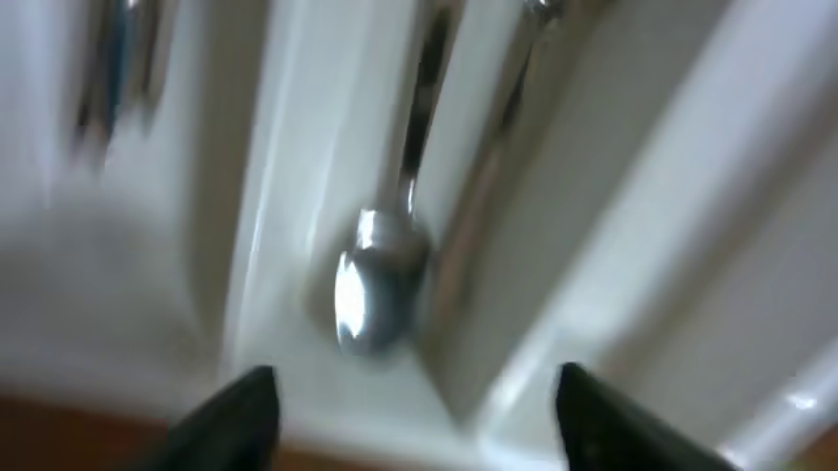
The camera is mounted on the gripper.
To center on the metal spoon seen at (380, 275), the arm must translate left.
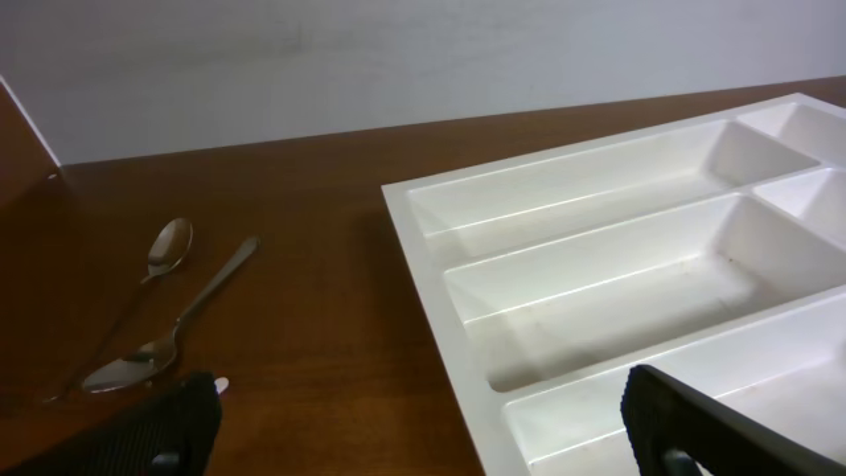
To center on the metal spoon seen at (127, 370), the arm must translate left.
